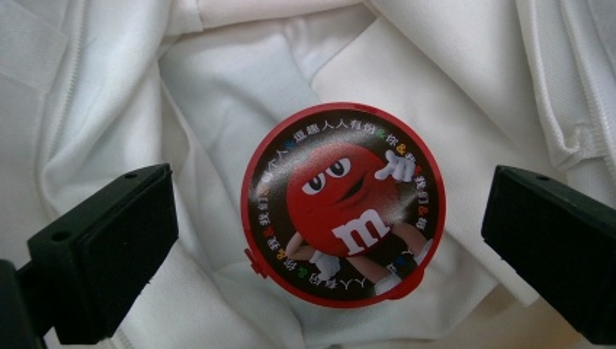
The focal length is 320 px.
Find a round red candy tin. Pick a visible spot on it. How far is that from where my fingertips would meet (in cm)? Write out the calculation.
Where the fingertips would meet: at (336, 180), depth ≈ 11.2 cm
Round red candy tin: at (343, 191), depth ≈ 9.7 cm
Forward = object depth - fingertip depth = 9.7 - 11.2 = -1.5 cm
Right of the fingertips ≈ 0.1 cm
Down from the fingertips ≈ 0.3 cm
Distance = √(forward² + right² + down²) = √((-1.5)² + 0.1² + 0.3²) = 1.5 cm
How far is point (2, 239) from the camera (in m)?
0.10
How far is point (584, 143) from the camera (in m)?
0.11
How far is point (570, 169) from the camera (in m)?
0.12
